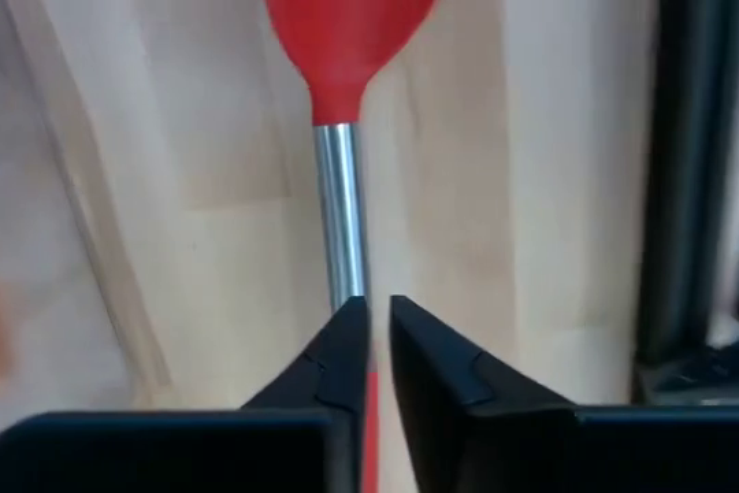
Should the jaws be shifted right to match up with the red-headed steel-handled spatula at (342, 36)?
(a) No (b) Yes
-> a
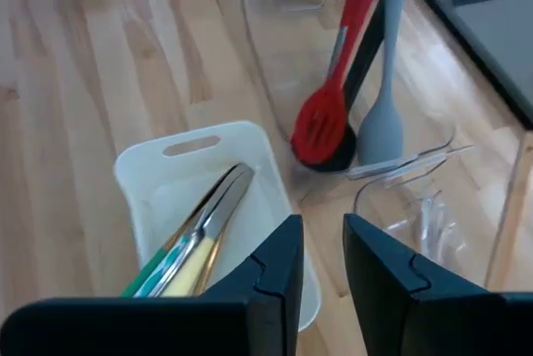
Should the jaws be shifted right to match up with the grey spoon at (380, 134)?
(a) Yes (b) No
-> a
